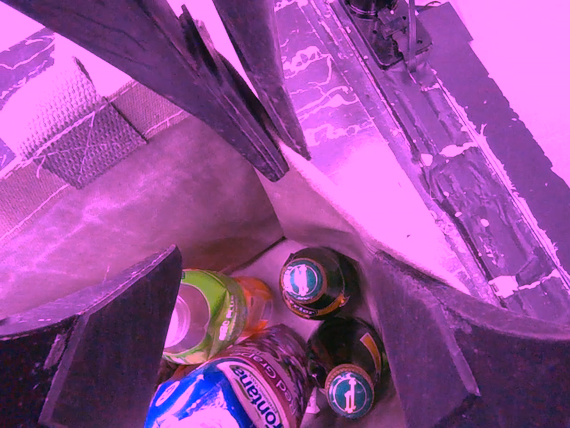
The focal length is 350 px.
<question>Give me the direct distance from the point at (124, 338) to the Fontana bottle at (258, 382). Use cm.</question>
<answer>Approximately 13.5 cm</answer>
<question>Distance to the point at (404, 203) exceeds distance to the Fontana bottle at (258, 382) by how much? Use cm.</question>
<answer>Approximately 18.9 cm</answer>
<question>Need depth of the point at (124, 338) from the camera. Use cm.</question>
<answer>Approximately 9.7 cm</answer>
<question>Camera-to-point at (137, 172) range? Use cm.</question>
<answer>Approximately 17.2 cm</answer>
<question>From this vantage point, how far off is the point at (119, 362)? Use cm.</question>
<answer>Approximately 9.5 cm</answer>
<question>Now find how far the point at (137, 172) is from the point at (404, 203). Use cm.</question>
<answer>Approximately 31.3 cm</answer>
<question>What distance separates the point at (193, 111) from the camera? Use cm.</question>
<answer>Approximately 9.6 cm</answer>
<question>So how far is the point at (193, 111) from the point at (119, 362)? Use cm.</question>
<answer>Approximately 7.2 cm</answer>
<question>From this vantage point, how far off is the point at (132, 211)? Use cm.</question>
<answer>Approximately 19.3 cm</answer>
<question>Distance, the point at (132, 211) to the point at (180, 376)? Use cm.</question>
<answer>Approximately 10.1 cm</answer>
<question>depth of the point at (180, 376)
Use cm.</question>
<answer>Approximately 20.6 cm</answer>
